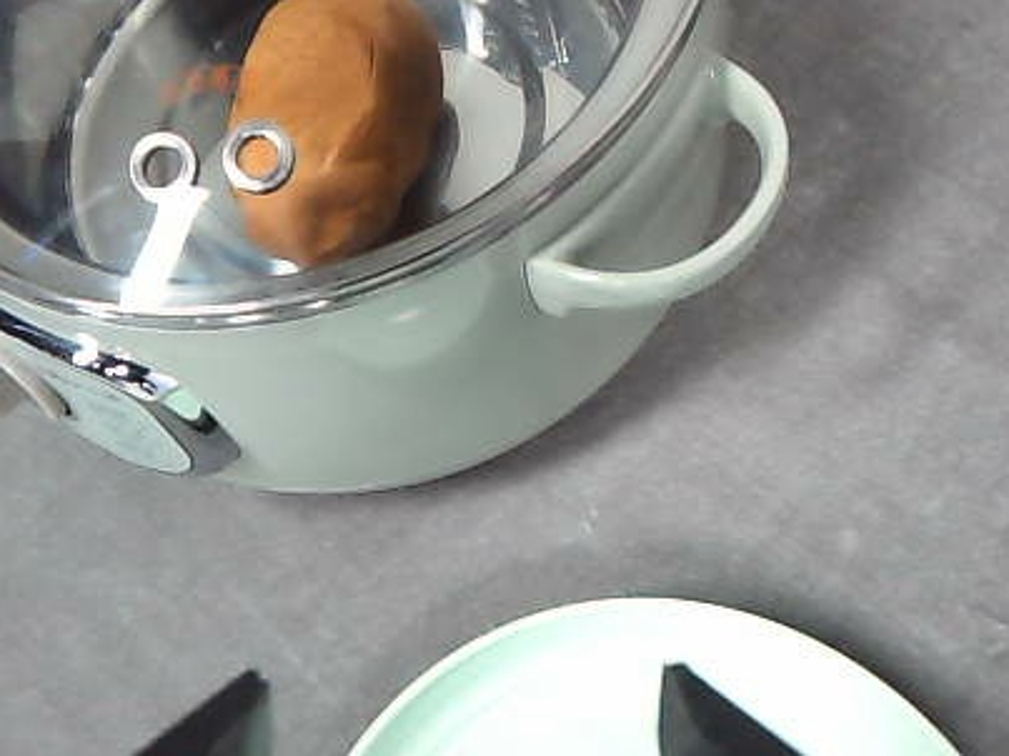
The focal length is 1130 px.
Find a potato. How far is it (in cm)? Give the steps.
Location: (341, 63)
Endpoints: (238, 90), (429, 147)
Apparent size = √((429 - 238)² + (147 - 90)²) = 199 px
True size ≈ 5.8 cm
Depth = focal length · true size / apparent size = 1130 · 5.8 / 199 = 32.9 cm
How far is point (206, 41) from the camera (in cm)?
40.8
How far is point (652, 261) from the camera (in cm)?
29.9
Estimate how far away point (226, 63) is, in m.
0.41
